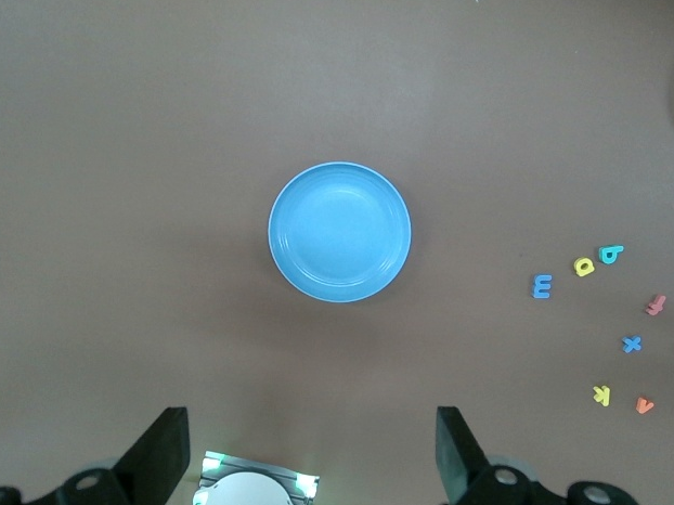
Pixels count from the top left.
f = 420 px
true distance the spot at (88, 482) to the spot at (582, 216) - 65.8 centimetres
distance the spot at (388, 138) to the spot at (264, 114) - 17.1 centimetres
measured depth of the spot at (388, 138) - 57.7 centimetres
